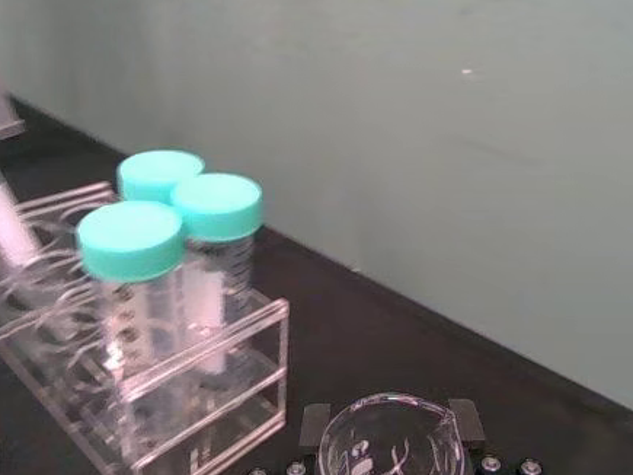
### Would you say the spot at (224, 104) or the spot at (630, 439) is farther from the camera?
spot at (224, 104)

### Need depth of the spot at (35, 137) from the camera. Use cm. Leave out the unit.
56.6

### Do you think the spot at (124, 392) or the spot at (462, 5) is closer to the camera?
spot at (124, 392)

